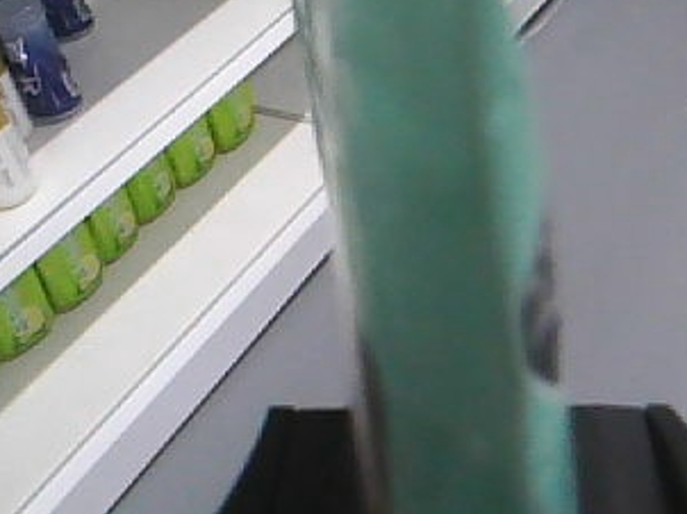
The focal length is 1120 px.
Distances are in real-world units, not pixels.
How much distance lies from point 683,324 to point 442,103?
158.6 cm

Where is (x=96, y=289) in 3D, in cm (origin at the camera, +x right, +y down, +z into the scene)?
(-33.9, 4.4, 160.8)

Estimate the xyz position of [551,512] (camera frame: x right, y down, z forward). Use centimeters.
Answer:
(1.5, 1.9, 8.3)

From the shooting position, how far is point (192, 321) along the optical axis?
1.531m

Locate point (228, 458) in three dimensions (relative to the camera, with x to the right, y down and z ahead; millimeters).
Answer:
(-151, 268, 1547)

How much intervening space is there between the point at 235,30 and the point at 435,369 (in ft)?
5.168

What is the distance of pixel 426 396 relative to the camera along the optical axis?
2.95 inches

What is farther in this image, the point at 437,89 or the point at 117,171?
the point at 117,171

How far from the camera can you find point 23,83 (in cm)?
146.2

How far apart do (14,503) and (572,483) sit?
1340mm

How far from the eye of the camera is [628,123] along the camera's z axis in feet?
6.424

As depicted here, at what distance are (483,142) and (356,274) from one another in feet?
0.042

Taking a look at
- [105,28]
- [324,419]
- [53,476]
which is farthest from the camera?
[105,28]

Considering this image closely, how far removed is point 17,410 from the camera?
146.3 cm

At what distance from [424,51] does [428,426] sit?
26 millimetres

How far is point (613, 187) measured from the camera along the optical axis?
72.18 inches

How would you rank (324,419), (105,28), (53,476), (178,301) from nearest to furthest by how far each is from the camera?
(324,419) → (53,476) → (178,301) → (105,28)

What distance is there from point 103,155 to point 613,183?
0.856m

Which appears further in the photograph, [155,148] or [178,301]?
[178,301]

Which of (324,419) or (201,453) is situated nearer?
(324,419)

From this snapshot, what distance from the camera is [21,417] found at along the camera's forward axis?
145.2 cm

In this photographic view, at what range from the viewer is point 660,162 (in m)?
1.859

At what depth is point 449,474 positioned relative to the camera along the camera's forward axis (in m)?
0.078
